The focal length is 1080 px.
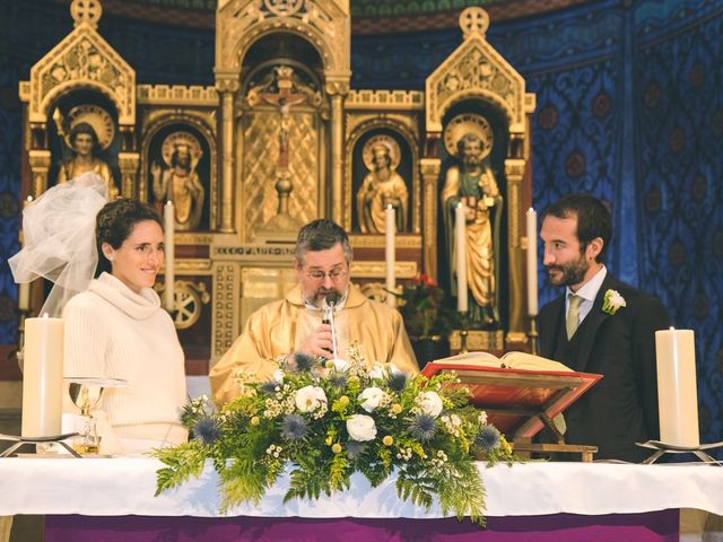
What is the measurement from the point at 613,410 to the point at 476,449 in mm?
941

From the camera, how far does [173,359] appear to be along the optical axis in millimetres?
3555

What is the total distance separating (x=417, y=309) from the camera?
5344mm

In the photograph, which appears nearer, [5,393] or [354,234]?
[5,393]

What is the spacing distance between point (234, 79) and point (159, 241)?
2957mm

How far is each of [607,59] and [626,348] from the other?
5.99m

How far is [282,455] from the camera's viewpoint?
2.45 m

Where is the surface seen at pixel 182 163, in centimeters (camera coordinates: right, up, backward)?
(-111, 67, -669)

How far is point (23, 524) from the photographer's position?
106 inches

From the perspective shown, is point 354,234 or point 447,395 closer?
point 447,395

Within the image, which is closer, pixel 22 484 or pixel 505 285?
pixel 22 484

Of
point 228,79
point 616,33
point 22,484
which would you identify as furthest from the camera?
point 616,33

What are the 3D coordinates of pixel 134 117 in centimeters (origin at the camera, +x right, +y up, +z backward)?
(-132, 89, -631)

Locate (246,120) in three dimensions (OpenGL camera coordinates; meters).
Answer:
(-0.71, 0.93, -6.70)

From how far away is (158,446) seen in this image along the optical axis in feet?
10.8

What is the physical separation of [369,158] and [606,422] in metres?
3.68

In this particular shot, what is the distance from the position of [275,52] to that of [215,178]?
36.7 inches

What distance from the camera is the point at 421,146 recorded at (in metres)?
6.60

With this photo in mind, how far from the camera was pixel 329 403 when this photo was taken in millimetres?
2488

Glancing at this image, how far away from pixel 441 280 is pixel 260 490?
4.31m

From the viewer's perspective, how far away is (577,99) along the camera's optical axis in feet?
29.9

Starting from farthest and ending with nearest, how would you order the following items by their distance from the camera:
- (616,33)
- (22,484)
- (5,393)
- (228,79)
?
(616,33) → (228,79) → (5,393) → (22,484)

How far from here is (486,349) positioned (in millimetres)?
6094
